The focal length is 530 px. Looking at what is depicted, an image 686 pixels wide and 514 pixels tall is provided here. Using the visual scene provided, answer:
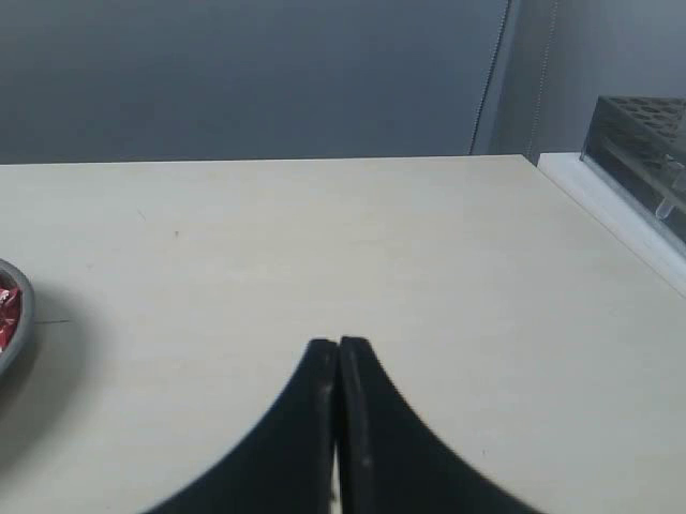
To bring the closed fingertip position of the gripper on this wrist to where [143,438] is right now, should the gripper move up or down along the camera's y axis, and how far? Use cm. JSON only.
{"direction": "down", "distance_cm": 9.1}

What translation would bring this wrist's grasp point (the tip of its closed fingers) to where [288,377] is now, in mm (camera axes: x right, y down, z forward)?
(-36, 67, 247)

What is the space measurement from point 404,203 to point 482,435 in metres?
0.303

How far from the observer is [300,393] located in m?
0.090

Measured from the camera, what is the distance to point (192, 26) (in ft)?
2.632

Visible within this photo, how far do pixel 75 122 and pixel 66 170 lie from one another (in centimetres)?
25.3

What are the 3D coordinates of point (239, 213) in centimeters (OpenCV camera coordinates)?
(-10.7, -2.2, 55.5)

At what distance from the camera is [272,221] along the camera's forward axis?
54.5 cm

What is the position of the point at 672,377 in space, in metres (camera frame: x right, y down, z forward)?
(0.239, 0.103, 0.384)

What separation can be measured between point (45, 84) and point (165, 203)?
0.396 metres

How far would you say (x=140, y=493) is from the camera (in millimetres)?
292

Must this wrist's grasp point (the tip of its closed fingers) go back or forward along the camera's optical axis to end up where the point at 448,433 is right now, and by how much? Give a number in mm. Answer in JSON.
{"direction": "forward", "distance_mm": 214}

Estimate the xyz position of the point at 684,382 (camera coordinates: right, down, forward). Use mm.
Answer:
(245, 106, 380)

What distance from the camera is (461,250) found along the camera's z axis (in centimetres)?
51.5

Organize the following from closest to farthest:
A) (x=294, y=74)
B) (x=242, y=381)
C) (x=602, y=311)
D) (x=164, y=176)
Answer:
(x=242, y=381), (x=602, y=311), (x=164, y=176), (x=294, y=74)

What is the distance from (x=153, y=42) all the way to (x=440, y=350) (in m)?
0.658

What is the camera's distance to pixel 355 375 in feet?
0.316

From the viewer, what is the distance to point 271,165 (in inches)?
26.10

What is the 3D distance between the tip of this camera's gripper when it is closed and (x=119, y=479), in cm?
24.0

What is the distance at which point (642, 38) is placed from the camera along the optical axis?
74.3 cm

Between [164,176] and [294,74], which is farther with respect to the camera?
[294,74]

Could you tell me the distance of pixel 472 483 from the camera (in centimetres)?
6.5

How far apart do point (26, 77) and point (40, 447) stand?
66.2 centimetres

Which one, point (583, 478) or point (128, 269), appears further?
point (128, 269)

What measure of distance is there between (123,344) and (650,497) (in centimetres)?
35.2

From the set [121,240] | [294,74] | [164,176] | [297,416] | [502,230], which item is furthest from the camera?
[294,74]

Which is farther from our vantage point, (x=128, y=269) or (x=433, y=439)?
(x=128, y=269)
